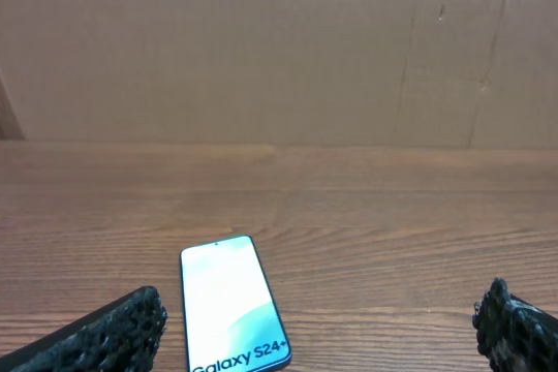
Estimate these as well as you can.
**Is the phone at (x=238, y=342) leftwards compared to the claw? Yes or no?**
Yes.

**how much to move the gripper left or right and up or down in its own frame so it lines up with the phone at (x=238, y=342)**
7cm left, then 15cm down.

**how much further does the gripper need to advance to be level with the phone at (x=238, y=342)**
About 11cm.

